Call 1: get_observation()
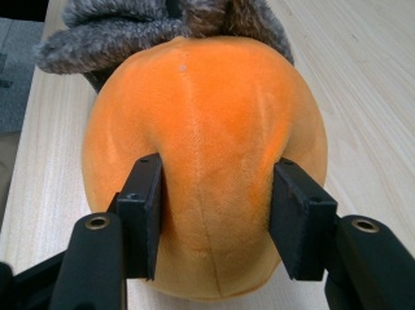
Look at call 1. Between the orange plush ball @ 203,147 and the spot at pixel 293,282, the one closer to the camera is the orange plush ball @ 203,147.
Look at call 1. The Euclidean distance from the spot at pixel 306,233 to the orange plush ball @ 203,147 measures 3.5 centimetres.
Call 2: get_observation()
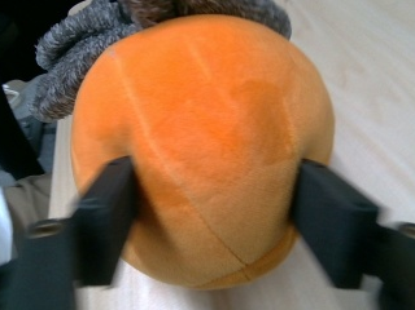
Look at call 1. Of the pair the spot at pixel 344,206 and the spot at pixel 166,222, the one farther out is the spot at pixel 344,206.
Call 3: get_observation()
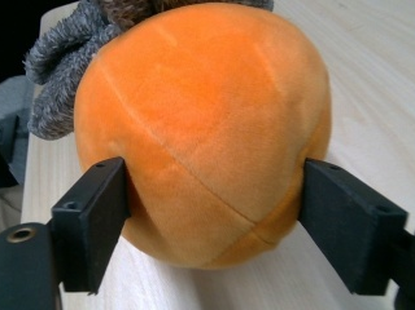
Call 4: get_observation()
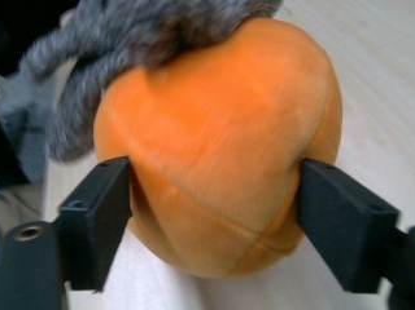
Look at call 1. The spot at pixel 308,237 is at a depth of 7.1 centimetres.
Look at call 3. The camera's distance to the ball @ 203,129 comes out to 8.2 centimetres.
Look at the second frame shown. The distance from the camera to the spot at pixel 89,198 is 6.8 centimetres.
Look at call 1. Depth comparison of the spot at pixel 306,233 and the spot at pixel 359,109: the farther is the spot at pixel 359,109.
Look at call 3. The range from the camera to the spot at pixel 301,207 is 9.9 centimetres.
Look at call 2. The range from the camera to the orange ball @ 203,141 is 8.3 centimetres.
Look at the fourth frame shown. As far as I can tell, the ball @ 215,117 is 8.4 centimetres from the camera.
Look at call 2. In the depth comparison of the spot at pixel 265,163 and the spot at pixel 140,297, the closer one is the spot at pixel 265,163.
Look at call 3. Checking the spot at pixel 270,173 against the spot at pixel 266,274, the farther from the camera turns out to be the spot at pixel 266,274.
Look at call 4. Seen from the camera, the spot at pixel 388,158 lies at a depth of 21.0 centimetres.
